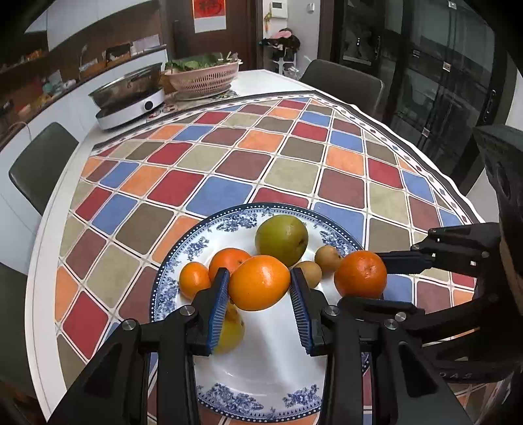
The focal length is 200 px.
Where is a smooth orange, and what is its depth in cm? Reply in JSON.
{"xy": [258, 283], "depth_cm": 10.2}
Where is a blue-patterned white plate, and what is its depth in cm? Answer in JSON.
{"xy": [267, 380], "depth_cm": 12.8}
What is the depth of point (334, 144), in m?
0.340
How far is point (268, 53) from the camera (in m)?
1.534
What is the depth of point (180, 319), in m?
0.070
